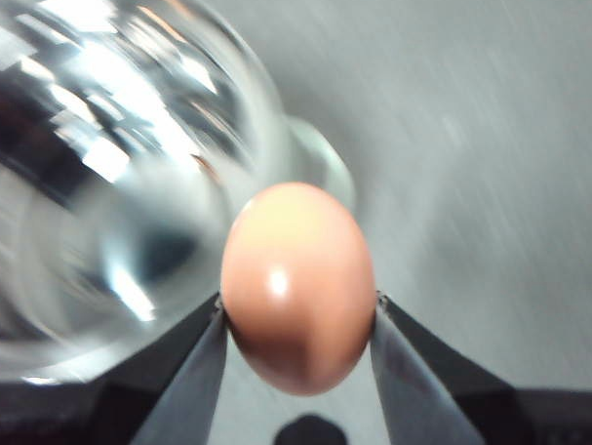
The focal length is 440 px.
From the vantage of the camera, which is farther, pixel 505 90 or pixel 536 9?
pixel 536 9

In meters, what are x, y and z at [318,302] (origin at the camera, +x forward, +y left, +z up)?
(0.104, -0.005, -0.019)

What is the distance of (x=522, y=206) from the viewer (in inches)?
13.25

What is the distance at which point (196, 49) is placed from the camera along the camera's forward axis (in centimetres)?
25.4

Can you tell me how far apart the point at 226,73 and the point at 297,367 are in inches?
7.54

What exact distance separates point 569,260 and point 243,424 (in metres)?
0.26

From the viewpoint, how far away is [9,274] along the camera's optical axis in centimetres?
28.4

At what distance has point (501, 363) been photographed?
0.981ft

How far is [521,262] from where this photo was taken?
0.32m

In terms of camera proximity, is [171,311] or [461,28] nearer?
[171,311]

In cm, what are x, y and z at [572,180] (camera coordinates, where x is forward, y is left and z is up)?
(33.9, -21.6, 3.3)

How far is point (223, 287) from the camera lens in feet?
0.38

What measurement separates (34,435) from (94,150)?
29.0cm

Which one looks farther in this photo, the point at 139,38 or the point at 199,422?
the point at 139,38

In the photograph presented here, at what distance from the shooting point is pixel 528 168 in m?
0.35

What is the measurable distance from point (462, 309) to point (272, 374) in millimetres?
240

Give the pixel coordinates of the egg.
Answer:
[297, 287]

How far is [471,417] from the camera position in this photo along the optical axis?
7.2 cm
